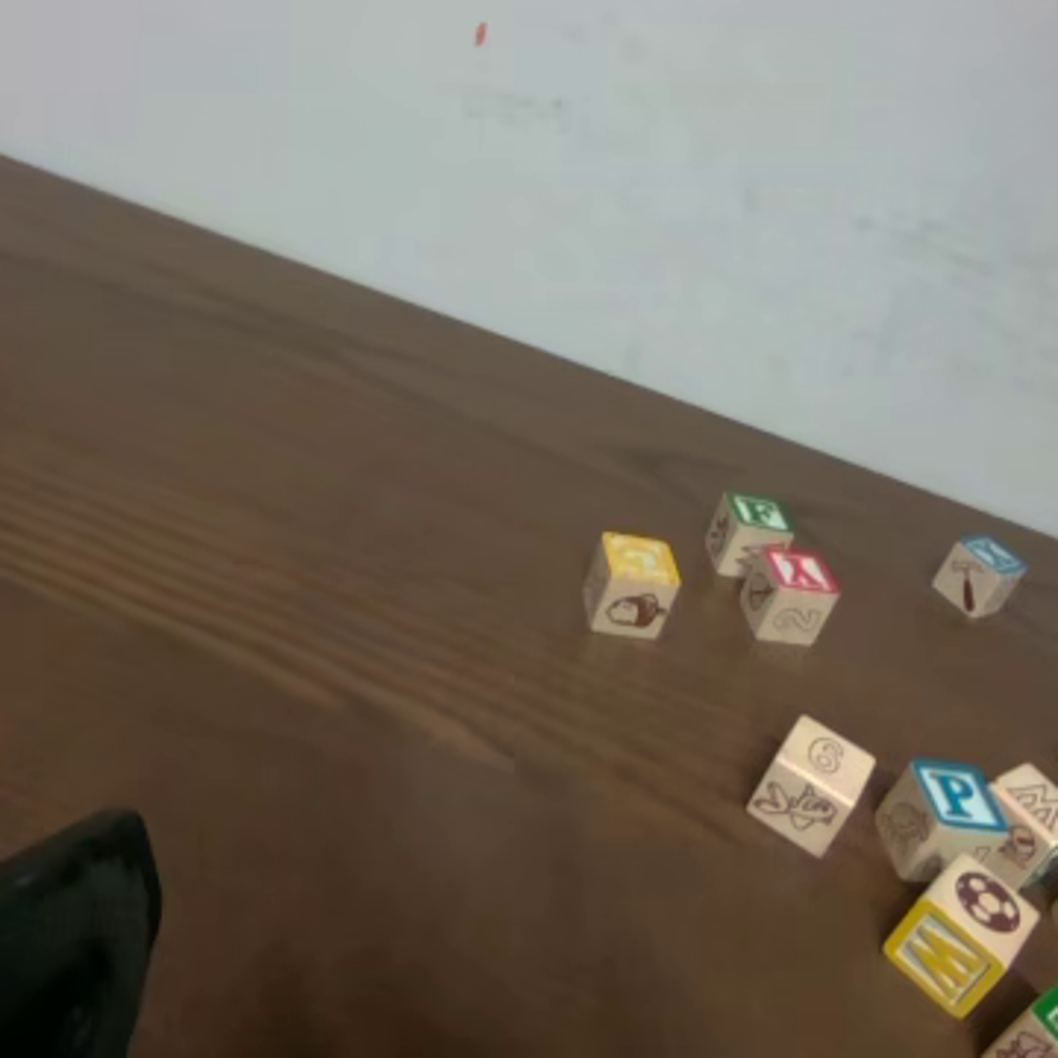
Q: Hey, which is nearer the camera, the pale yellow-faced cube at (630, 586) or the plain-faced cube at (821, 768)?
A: plain-faced cube
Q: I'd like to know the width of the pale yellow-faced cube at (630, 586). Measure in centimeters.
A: 3.6
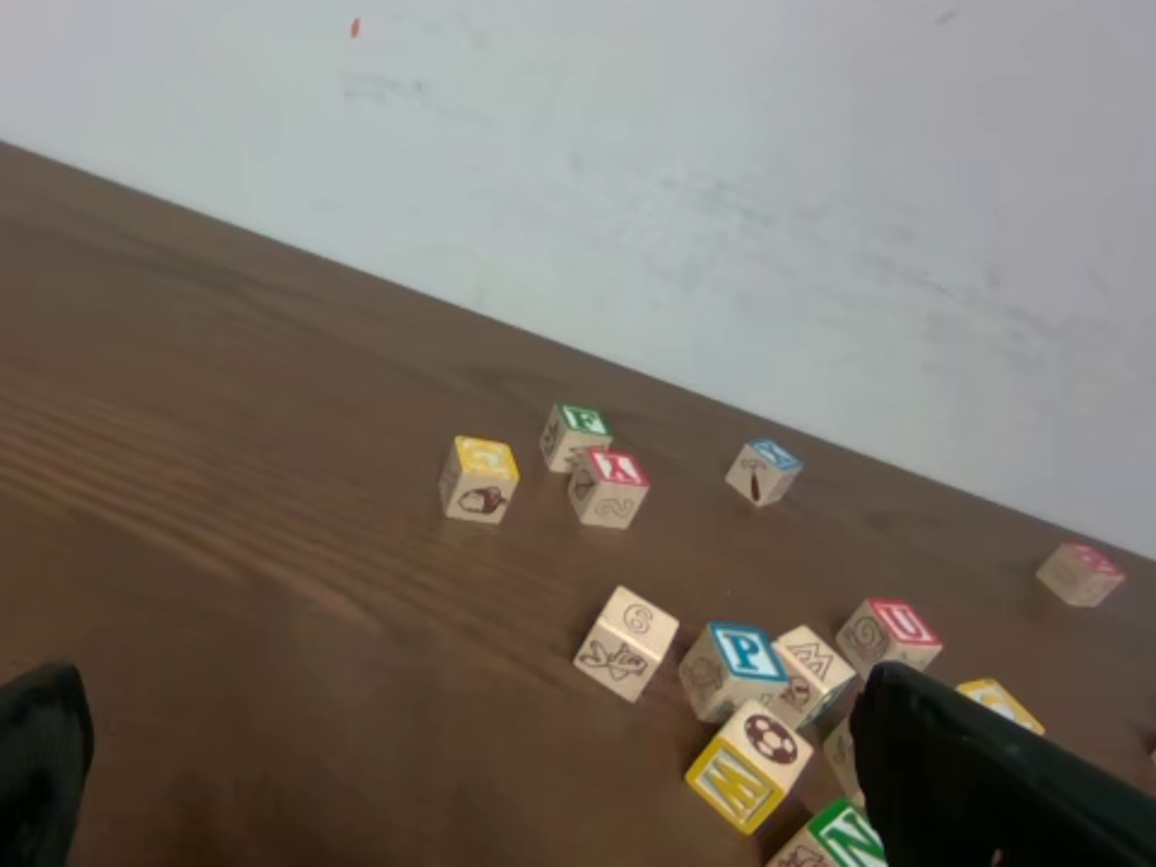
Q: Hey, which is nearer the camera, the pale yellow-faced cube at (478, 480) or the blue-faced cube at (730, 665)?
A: blue-faced cube
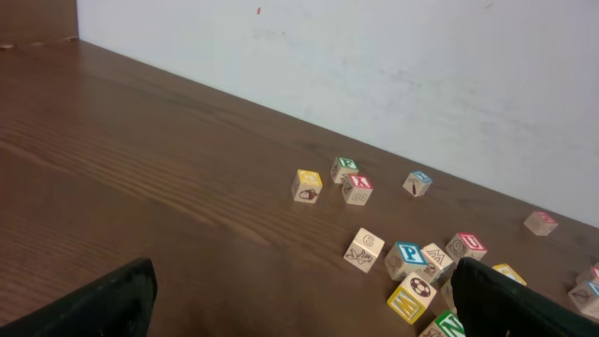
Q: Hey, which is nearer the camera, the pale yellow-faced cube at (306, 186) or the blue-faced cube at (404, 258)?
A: blue-faced cube
